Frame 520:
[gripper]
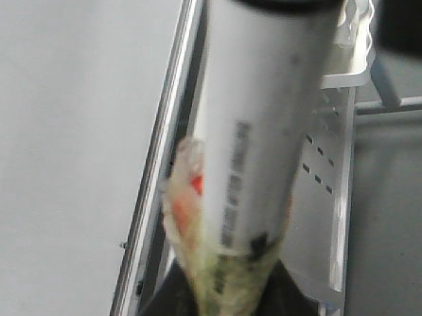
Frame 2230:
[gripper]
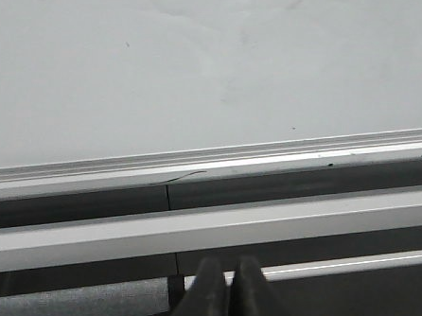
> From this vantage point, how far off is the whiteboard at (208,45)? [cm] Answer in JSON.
{"answer_cm": 21.0}
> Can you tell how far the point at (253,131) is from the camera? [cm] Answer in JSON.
{"answer_cm": 24.0}
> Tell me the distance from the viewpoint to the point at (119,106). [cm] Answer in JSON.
{"answer_cm": 22.2}
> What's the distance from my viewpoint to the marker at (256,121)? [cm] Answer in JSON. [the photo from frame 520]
{"answer_cm": 6.0}
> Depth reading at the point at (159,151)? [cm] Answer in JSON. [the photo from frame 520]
{"answer_cm": 31.7}
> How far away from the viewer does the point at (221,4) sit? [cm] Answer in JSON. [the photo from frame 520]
{"answer_cm": 5.2}
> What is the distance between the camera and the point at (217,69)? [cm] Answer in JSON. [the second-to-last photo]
{"answer_cm": 5.8}
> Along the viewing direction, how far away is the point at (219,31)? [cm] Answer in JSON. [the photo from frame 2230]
{"answer_cm": 20.7}
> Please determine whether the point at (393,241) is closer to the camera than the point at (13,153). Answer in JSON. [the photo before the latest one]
{"answer": false}
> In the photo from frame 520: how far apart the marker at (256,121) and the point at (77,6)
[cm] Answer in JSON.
{"answer_cm": 23.2}
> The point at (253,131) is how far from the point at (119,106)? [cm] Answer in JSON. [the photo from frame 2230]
{"answer_cm": 6.8}
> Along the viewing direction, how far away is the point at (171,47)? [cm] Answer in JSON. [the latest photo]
{"answer_cm": 20.9}
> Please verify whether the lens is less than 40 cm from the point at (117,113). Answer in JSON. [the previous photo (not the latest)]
{"answer": true}
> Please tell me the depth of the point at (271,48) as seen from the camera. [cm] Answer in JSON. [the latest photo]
{"answer_cm": 21.4}
